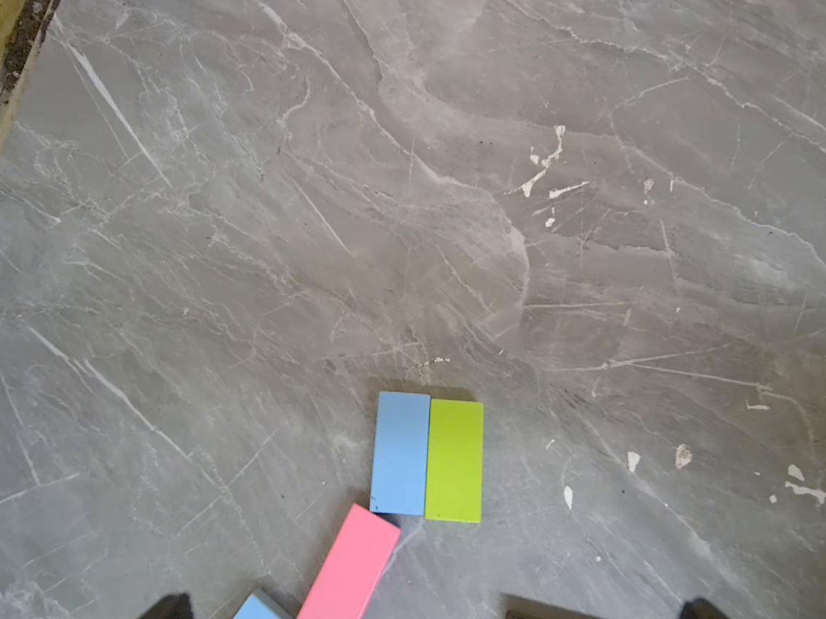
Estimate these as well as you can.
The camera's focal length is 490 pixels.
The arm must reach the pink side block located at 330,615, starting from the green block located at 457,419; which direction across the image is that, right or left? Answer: Left
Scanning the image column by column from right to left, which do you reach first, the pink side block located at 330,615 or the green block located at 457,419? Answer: The green block
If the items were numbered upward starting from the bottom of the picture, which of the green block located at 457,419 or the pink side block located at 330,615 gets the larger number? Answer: The green block
